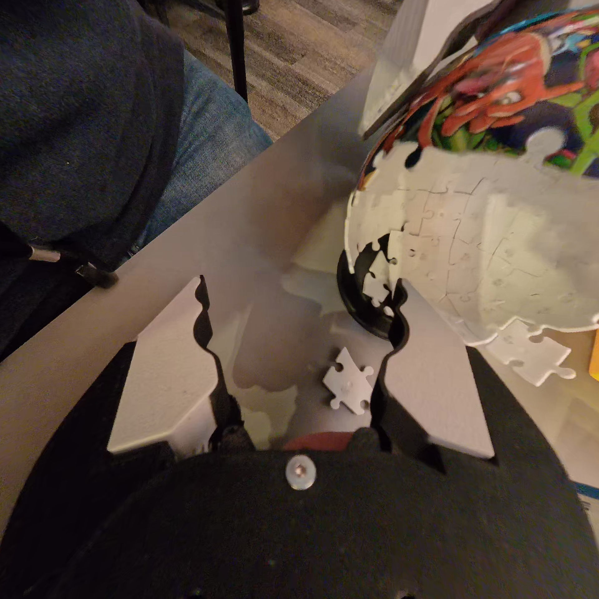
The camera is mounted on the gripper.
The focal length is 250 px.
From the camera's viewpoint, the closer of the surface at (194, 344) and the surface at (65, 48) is the surface at (194, 344).
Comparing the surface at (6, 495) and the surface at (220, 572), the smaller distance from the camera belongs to the surface at (220, 572).
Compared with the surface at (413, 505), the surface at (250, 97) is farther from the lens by 1170 mm.
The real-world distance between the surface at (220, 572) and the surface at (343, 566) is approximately 19 mm.
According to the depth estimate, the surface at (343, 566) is 39 mm from the camera.
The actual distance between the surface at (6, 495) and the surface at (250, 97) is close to 1534 mm.
